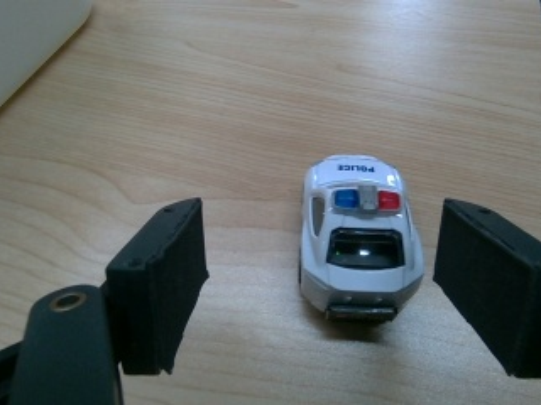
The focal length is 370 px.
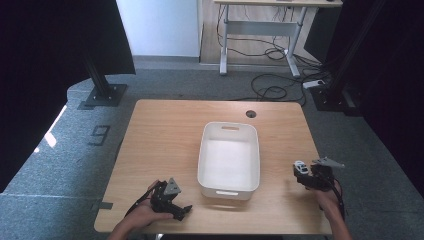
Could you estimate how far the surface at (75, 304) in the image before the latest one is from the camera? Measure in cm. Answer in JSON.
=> {"answer_cm": 6.6}
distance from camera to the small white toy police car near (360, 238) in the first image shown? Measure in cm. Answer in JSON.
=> {"answer_cm": 11.4}
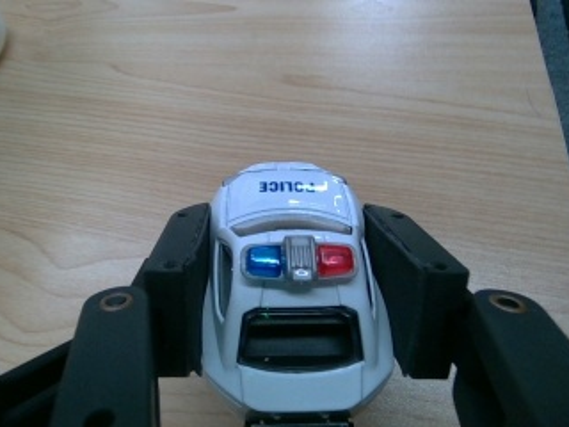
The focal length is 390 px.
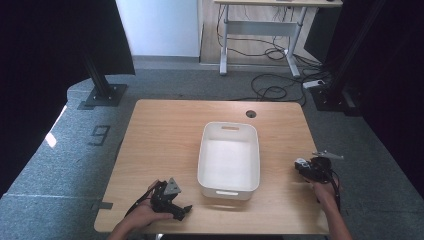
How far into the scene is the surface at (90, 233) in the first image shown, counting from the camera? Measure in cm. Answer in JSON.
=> {"answer_cm": 15.6}
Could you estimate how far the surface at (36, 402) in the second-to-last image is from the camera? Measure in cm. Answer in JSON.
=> {"answer_cm": 5.8}
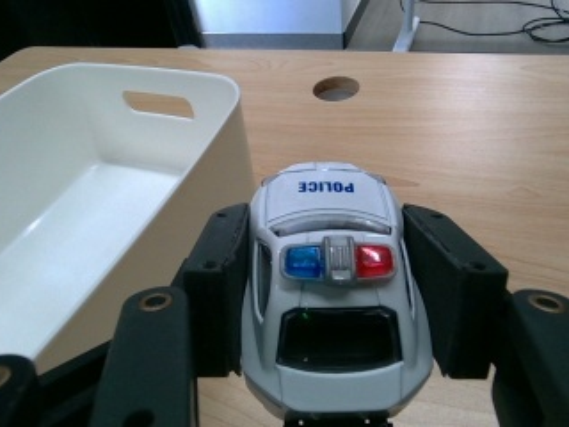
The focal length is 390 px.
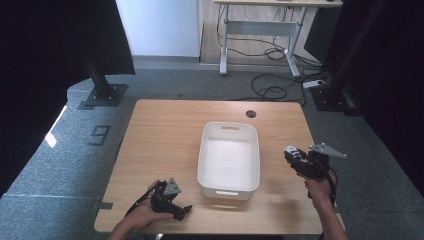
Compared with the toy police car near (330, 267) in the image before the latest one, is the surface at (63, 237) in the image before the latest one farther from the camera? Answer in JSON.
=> {"answer": true}
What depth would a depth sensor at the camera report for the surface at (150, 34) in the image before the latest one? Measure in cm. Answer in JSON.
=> {"answer_cm": 143.6}
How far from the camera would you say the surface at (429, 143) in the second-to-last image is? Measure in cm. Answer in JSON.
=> {"answer_cm": 33.1}
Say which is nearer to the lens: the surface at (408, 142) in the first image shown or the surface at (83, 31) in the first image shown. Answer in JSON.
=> {"answer": "surface at (408, 142) in the first image shown"}
